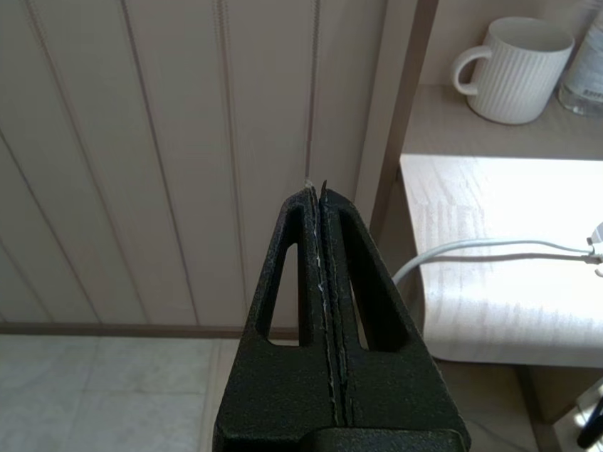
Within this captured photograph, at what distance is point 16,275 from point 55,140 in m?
0.39

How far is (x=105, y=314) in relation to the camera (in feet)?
3.35

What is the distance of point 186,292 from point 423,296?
68.5 centimetres

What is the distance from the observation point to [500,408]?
1022 millimetres

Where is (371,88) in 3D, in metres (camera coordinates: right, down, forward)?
(0.092, -0.185, 0.625)

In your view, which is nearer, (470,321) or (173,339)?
(470,321)

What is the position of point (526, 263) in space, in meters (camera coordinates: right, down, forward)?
(0.191, 0.032, 0.409)

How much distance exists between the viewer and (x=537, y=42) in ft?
1.77

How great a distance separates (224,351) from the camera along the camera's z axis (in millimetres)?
1078

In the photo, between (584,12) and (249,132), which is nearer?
(584,12)

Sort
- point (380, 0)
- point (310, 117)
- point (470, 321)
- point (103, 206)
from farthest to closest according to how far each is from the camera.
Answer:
point (103, 206)
point (310, 117)
point (380, 0)
point (470, 321)

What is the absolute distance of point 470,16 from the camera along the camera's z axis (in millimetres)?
550

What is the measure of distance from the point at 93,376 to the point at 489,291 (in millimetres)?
916

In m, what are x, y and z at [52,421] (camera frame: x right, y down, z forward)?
(-0.521, 0.406, 0.942)

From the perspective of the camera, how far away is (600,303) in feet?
1.29

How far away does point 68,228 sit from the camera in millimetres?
811

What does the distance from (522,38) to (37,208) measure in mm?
767

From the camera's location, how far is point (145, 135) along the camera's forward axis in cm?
67.2

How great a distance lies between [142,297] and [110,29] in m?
0.59

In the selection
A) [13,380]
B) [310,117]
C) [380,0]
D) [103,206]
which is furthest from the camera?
[13,380]

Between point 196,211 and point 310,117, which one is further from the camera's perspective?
point 196,211

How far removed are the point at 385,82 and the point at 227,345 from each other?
0.77 metres

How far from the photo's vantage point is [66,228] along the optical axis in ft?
2.66
